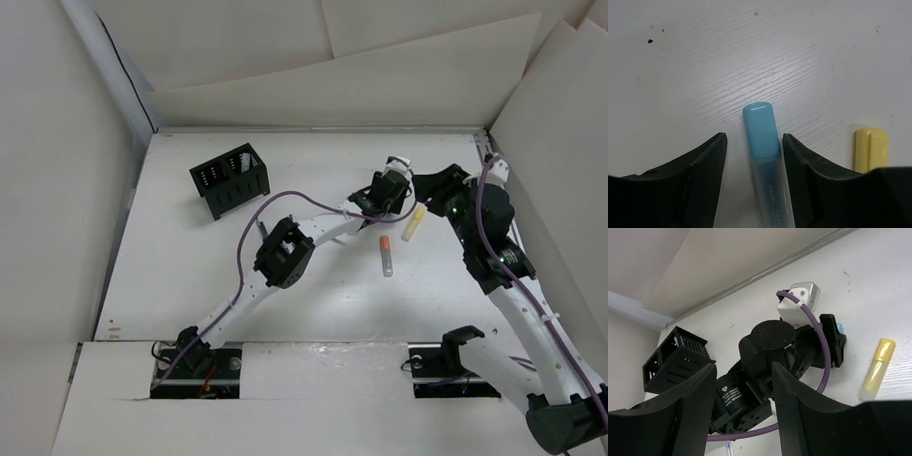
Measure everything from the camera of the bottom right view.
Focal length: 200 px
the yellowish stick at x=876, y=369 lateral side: Right.
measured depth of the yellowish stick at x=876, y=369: 34.8 cm.
